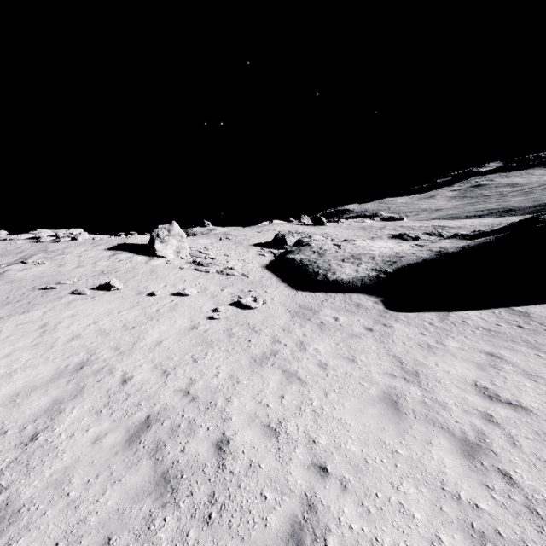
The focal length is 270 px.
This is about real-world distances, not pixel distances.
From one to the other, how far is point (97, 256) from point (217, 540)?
2351cm

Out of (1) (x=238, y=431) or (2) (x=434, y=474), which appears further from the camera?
(1) (x=238, y=431)

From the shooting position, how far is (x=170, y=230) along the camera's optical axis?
24953 mm

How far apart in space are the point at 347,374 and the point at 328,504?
4126 millimetres

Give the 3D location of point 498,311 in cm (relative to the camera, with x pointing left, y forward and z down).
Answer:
(-1166, 1410, 201)

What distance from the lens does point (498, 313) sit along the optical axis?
13836 mm

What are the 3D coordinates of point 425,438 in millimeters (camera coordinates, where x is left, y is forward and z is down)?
(-3122, 5598, 3385)

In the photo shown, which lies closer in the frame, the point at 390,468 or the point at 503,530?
the point at 503,530

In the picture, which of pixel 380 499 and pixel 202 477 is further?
pixel 202 477

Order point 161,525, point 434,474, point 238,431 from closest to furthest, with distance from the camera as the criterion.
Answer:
point 161,525, point 434,474, point 238,431

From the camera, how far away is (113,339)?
10.6 meters

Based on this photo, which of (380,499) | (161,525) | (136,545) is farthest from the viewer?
(380,499)

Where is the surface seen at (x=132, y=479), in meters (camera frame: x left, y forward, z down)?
(2.50, 4.87, 3.67)

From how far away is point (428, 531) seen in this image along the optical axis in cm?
387

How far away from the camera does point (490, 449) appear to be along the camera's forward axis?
5.28 m

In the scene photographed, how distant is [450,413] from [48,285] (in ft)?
64.1

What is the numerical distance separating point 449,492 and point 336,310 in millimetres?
10305

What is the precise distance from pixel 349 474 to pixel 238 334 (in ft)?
23.3

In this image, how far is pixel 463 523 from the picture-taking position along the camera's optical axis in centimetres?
396

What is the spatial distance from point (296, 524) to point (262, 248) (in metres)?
28.6

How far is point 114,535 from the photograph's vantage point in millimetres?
3965

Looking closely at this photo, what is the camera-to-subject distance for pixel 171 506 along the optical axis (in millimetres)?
4340

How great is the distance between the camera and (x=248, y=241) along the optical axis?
1437 inches
